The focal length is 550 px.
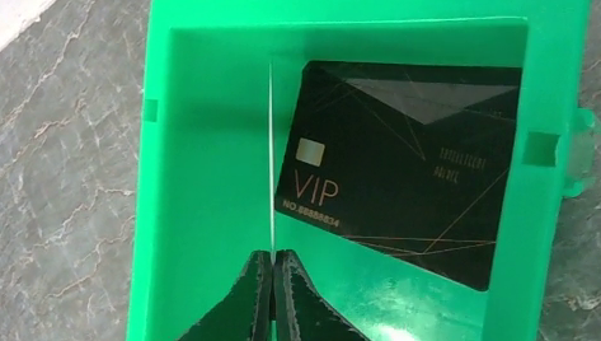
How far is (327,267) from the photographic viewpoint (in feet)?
0.728

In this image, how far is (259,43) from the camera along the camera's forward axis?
0.558 feet

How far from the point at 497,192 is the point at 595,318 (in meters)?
0.052

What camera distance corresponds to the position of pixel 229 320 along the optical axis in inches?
3.68

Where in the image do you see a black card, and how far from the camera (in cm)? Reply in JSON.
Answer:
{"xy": [405, 172], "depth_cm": 19.1}

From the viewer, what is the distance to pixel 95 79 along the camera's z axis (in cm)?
29.9

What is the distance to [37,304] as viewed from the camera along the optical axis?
0.330 meters

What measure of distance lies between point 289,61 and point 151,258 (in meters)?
0.083

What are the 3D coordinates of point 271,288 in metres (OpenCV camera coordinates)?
(-0.006, 0.024, 0.111)

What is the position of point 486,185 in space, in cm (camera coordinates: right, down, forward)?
(5.9, 0.5, 17.7)

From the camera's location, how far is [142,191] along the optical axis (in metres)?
0.170

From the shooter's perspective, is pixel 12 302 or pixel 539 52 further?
pixel 12 302

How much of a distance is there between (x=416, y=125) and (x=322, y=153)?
0.037 m

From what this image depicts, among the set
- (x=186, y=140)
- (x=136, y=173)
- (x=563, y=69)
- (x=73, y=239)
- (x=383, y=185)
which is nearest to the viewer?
(x=563, y=69)

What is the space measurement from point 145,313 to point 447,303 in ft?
0.347

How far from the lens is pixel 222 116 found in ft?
0.609

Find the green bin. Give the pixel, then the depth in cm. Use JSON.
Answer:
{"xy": [164, 145], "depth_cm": 16.8}

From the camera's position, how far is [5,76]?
0.344 metres

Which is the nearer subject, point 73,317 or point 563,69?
point 563,69
